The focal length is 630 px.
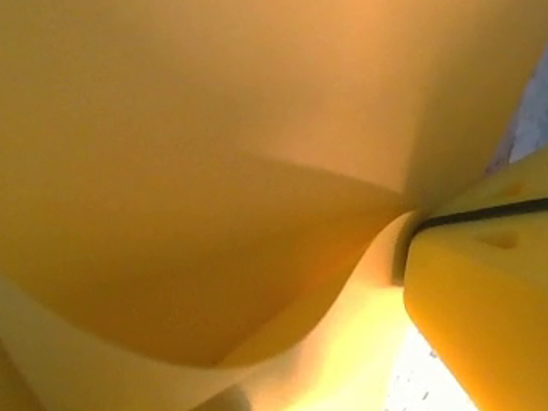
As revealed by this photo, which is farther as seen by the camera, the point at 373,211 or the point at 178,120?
the point at 373,211

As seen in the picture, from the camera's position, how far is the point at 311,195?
0.078 metres

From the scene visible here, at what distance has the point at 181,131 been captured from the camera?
6.3 cm

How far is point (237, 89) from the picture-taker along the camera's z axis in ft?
0.212

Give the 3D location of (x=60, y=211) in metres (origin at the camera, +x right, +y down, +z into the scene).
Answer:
(-0.020, 0.001, 0.059)

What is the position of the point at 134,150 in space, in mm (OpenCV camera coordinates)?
(-13, -5, 61)

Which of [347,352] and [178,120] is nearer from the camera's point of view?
[178,120]

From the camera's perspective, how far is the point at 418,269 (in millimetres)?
92

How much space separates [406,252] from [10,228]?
0.195 feet

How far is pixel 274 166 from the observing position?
72 millimetres

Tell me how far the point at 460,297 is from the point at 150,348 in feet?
0.136

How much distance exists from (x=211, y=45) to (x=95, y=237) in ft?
0.071

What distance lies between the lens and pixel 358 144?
79mm

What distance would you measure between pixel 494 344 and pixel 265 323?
0.099ft

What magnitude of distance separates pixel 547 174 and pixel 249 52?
0.053 metres

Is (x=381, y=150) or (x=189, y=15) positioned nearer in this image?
(x=189, y=15)

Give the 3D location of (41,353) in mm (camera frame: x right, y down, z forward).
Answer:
(-24, 15, 64)

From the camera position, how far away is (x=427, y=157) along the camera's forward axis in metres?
0.090

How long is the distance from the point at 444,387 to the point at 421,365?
0.049 feet

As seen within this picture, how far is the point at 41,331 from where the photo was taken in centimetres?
6.3

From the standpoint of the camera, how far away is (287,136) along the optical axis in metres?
0.072
